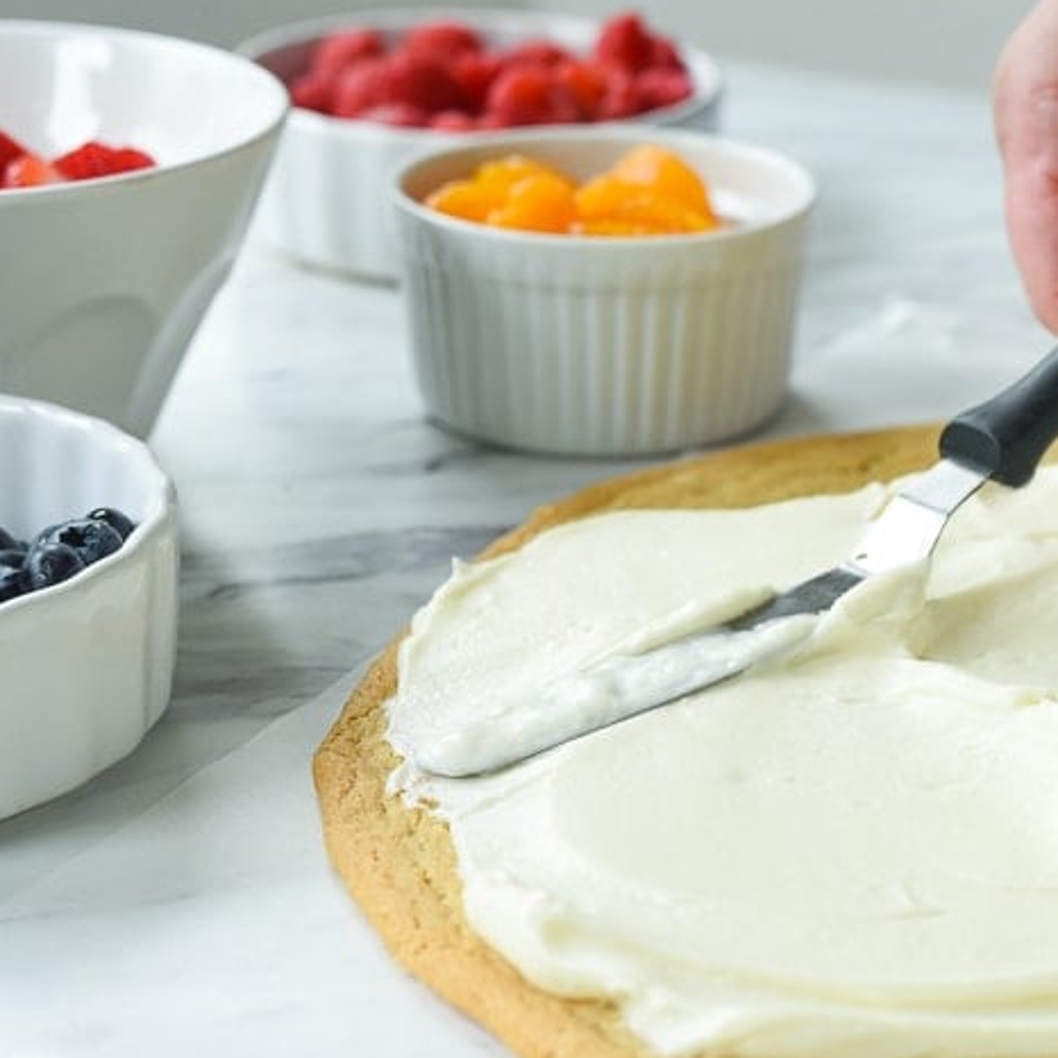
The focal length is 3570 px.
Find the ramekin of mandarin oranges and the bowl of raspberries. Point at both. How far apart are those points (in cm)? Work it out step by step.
Ramekin of mandarin oranges: at (605, 289), depth ≈ 74.3 cm
Bowl of raspberries: at (446, 107), depth ≈ 86.7 cm
Difference across the image ≈ 7.7 cm
Depth difference = 86.7 - 74.3 = 12.4 cm
Distance = sqrt(difference across the image^2 + depth difference^2) = sqrt(7.7^2 + 12.4^2) = 14.6 cm
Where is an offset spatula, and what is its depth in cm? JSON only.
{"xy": [970, 452], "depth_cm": 65.4}
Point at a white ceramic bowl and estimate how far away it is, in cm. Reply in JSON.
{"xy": [373, 153], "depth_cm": 83.2}
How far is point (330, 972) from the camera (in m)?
0.585
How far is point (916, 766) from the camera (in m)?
0.602
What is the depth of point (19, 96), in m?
0.752
